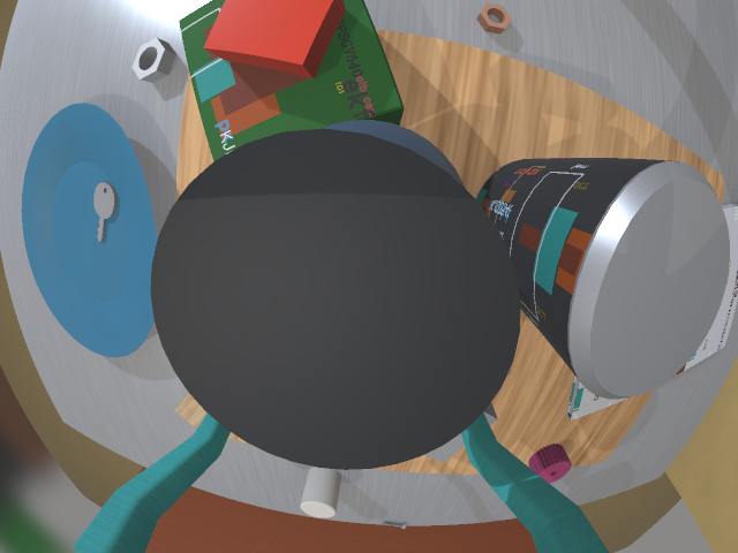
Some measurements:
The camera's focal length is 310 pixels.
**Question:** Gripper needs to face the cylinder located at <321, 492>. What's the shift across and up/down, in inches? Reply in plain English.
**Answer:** The move is 1.2 in left and 6.4 in down.

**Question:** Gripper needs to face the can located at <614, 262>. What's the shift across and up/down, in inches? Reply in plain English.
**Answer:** The move is 2.5 in right and 2.5 in up.

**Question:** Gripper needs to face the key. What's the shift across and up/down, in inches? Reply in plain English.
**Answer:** The move is 7.1 in left and 2.7 in up.

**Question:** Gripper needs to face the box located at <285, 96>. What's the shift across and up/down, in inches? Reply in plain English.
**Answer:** The move is 0.8 in left and 4.1 in up.

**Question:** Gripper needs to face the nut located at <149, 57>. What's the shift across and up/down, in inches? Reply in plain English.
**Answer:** The move is 5.4 in left and 6.6 in up.

